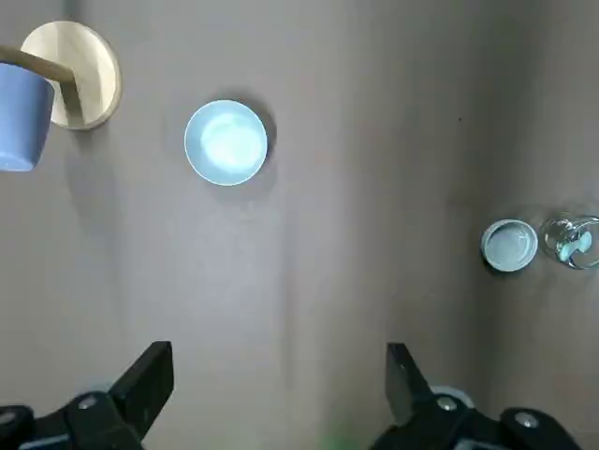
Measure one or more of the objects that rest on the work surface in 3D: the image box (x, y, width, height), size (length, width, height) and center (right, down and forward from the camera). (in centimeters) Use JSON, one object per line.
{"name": "light blue bowl", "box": [184, 100, 84, 86], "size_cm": [12.0, 12.0, 2.2], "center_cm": [-11.1, -12.4, 55.8]}

